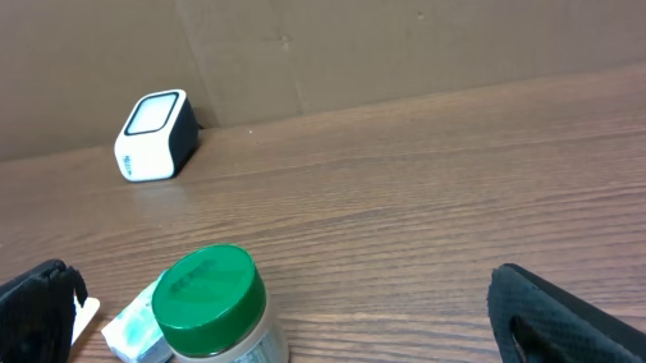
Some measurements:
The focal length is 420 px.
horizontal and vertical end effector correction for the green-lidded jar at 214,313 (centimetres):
left by 4.3, down by 11.5
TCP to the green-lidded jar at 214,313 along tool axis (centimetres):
9.3
